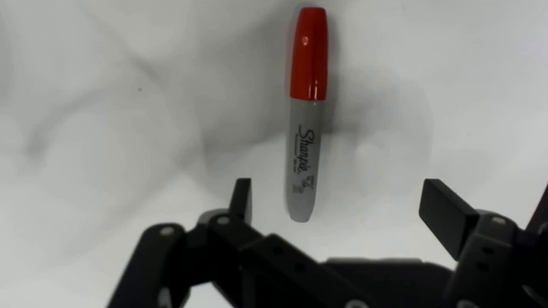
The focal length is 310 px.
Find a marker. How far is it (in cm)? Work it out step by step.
Position in the image: (309, 66)
Endpoints: (290, 113), (322, 115)
Apparent span = sqrt((322 - 290)^2 + (115 - 113)^2) = 32 px
Real span: about 2.0 cm
Distance = focal length * real span / apparent span = 310 * 2.0 / 32 = 19.4 cm
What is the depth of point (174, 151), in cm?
20.6
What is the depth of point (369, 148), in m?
0.220
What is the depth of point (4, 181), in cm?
20.2
